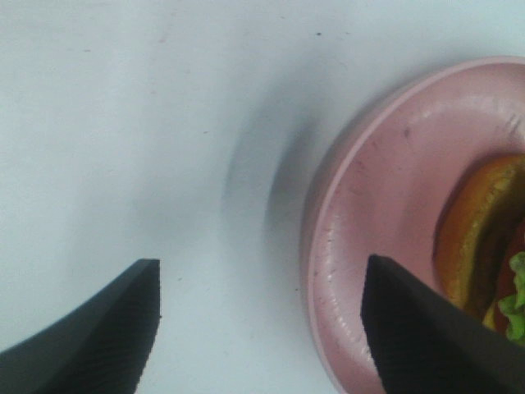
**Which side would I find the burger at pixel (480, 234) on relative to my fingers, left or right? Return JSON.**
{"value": "right"}

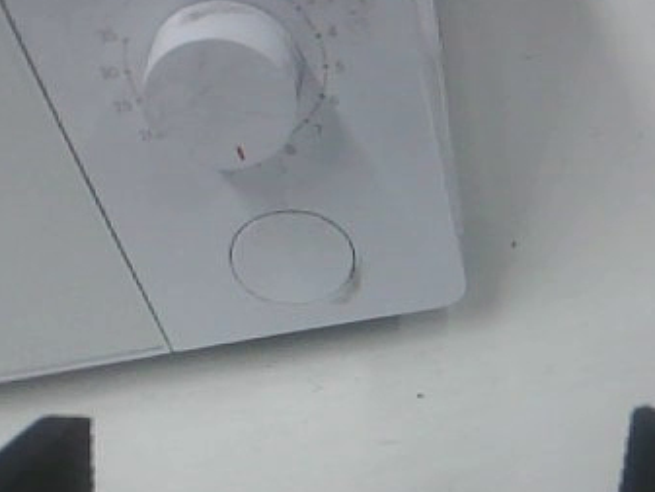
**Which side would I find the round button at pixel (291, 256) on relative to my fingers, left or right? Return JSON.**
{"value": "left"}

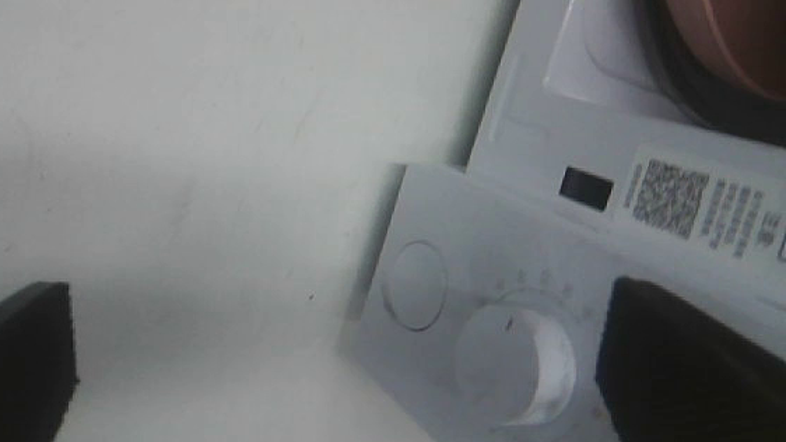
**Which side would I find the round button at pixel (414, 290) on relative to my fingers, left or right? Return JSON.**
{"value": "right"}

